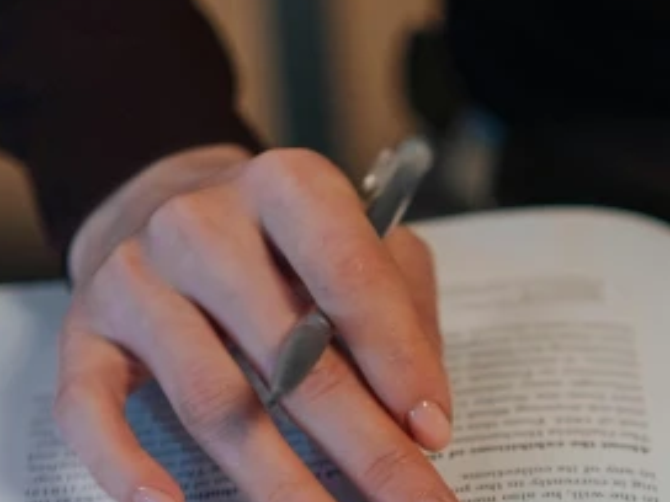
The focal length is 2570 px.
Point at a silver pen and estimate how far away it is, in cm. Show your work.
Position in the image: (383, 220)
Edges: (269, 412), (419, 136)
Size in pixels = sqrt((419 - 269)**2 + (412 - 136)**2) = 314 px
Real size ~ 9.5 cm
Distance = focal length * real size / size in pixels = 2570 * 9.5 / 314 = 77.8 cm
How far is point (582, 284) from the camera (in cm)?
82.6
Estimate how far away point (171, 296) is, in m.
0.758
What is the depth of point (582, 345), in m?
0.799
